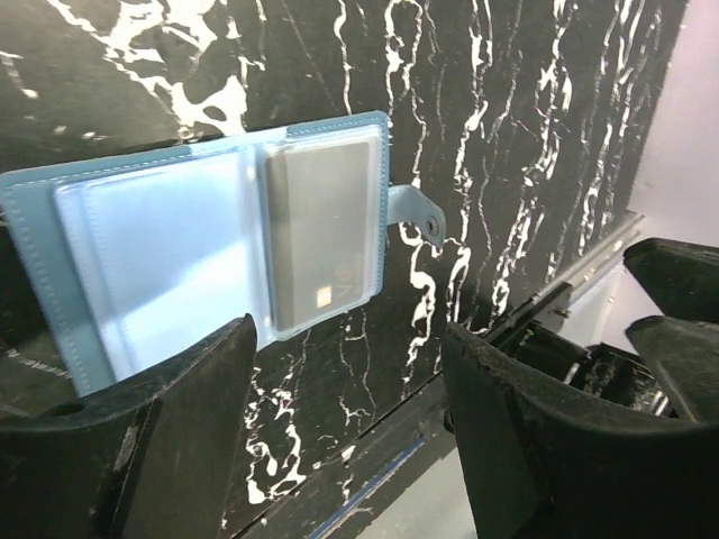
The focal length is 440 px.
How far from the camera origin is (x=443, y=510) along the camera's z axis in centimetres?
51.7

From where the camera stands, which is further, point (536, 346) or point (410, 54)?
point (536, 346)

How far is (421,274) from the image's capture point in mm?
292

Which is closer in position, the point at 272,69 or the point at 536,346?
the point at 272,69

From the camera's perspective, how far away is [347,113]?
20.1 cm

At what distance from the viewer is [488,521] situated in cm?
9.9

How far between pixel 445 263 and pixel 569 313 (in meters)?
0.286

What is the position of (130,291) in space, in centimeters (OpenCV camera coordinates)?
(-7.9, 0.7, 15.7)

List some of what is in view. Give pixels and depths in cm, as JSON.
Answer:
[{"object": "dark credit card", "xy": [321, 241], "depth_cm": 20.6}]

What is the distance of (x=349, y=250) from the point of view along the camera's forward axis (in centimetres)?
22.2

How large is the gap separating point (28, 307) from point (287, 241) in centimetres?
9.5

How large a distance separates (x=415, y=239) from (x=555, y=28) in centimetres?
17.0

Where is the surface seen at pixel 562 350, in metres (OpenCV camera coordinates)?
(0.197, 0.073, 0.409)

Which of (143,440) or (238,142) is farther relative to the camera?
(238,142)

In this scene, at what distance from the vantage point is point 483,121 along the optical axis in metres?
0.273

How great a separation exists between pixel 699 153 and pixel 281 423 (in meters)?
0.547

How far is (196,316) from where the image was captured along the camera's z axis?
178 millimetres

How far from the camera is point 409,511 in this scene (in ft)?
1.466
